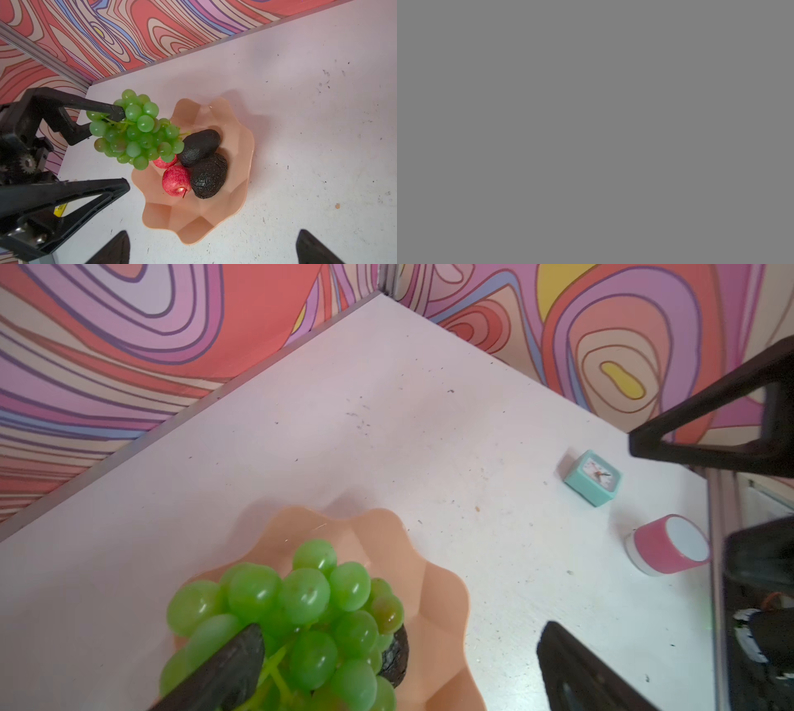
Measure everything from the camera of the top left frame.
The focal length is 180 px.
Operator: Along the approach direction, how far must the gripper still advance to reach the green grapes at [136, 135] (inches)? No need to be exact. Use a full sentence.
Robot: The approach-axis offset between the TCP and the green grapes at [136, 135] is 5 in.
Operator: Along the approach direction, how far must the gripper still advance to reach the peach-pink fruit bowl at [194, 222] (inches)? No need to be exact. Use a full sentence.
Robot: The approach-axis offset between the TCP and the peach-pink fruit bowl at [194, 222] is 6 in.
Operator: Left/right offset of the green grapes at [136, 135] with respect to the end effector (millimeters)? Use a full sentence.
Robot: The lateral offset of the green grapes at [136, 135] from the gripper fingertips is 86 mm to the left.
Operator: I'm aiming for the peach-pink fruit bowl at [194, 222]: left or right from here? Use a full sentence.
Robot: Relative to the gripper, the peach-pink fruit bowl at [194, 222] is on the left.
